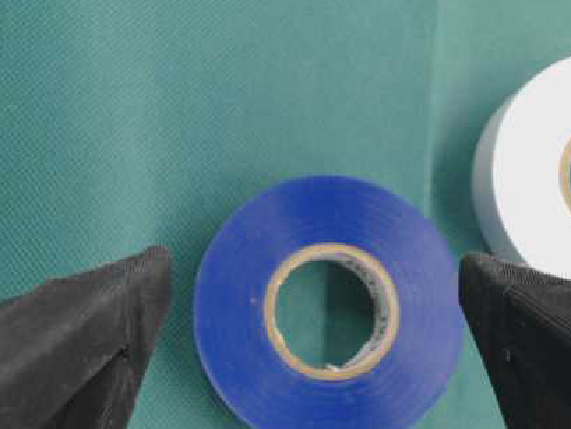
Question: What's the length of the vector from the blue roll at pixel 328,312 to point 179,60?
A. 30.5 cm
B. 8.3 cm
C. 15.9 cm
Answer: B.

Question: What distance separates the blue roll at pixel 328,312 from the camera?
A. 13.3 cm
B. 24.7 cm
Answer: B.

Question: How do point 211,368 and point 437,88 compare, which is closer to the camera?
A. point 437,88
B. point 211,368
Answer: B.

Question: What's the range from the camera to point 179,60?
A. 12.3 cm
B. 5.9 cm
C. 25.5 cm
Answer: C.

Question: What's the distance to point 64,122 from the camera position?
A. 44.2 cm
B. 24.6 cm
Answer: B.

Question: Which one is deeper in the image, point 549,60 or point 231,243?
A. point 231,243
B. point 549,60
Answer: B.

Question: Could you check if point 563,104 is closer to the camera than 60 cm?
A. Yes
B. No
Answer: A.

